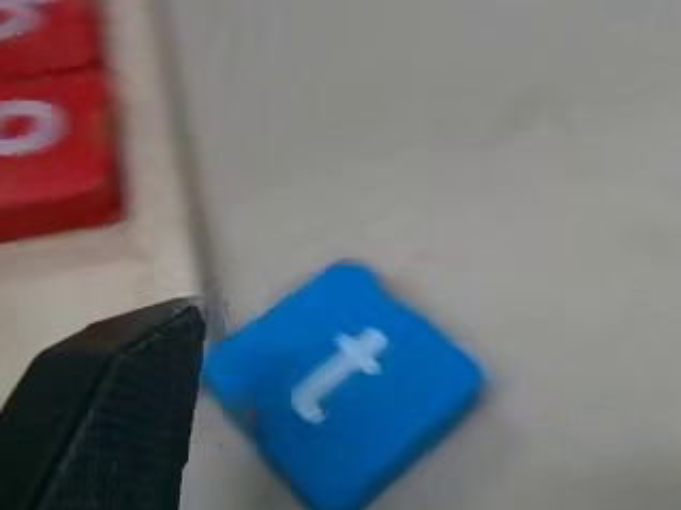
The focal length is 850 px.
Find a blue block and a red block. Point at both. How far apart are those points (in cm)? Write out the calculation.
Blue block: pixel (339, 382), depth ≈ 11.7 cm
Red block: pixel (26, 161), depth ≈ 13.9 cm
Gap across the image ≈ 6.3 cm
Depth gap = 13.9 − 11.7 = 2.2 cm
Distance = √(gap across the image² + depth gap²) = √(6.3² + 2.2²) = 6.7 cm
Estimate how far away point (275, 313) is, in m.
0.125
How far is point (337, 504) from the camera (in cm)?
10.7
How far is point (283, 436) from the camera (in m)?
0.112
